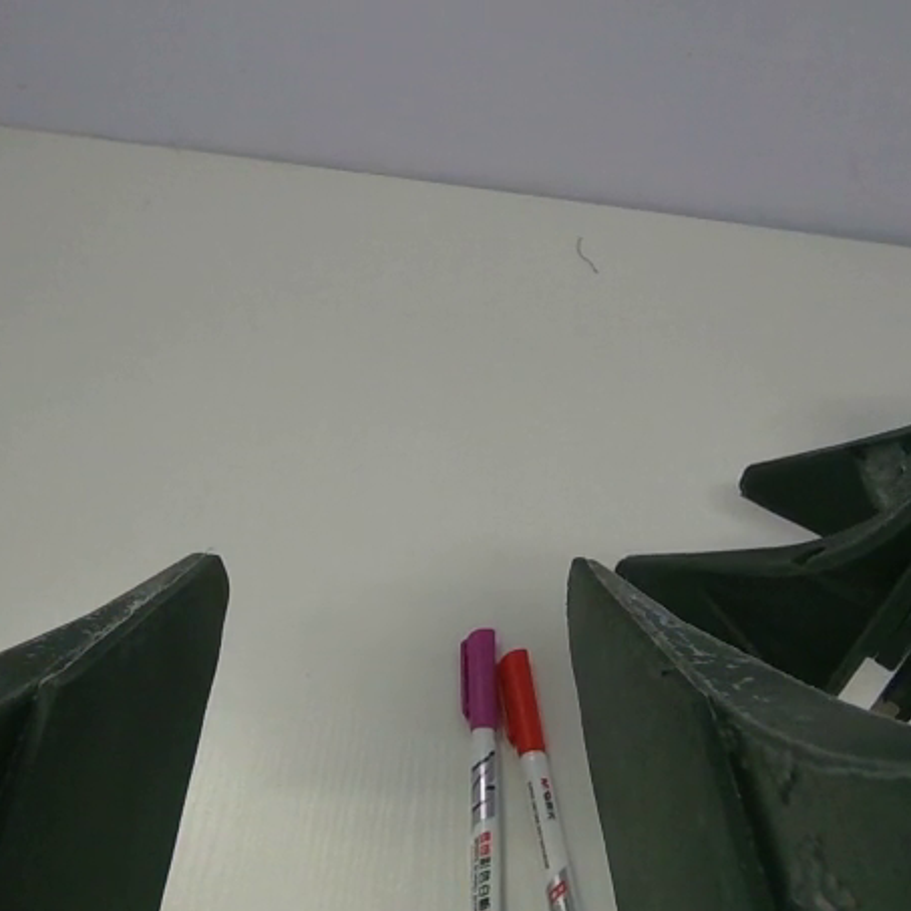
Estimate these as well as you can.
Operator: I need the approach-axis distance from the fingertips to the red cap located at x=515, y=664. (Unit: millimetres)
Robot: 68mm.
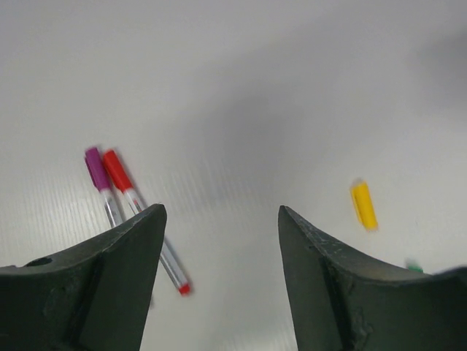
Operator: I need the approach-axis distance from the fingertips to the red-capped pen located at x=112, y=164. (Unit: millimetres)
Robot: 87mm.
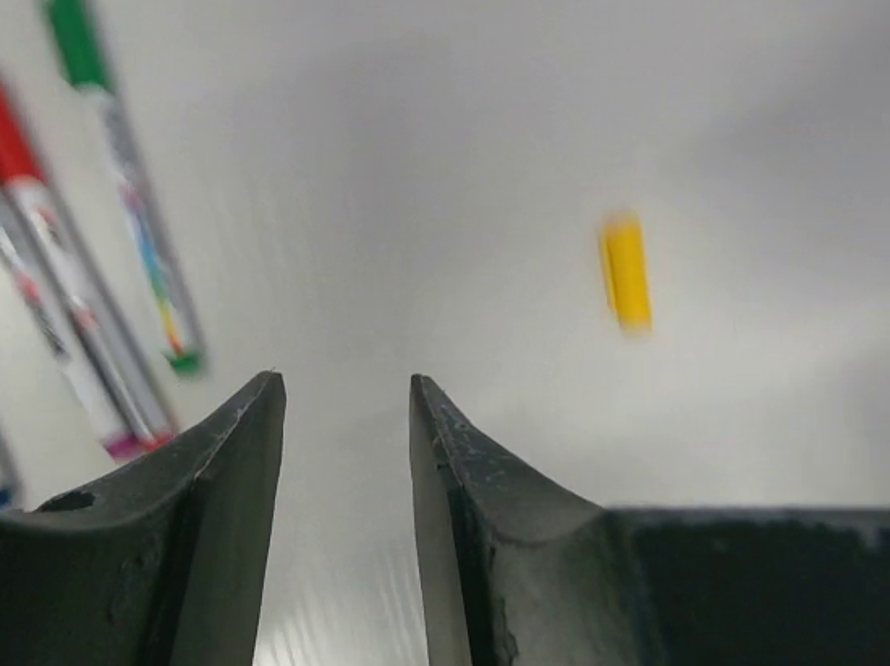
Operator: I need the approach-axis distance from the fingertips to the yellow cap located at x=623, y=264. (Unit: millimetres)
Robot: 84mm.
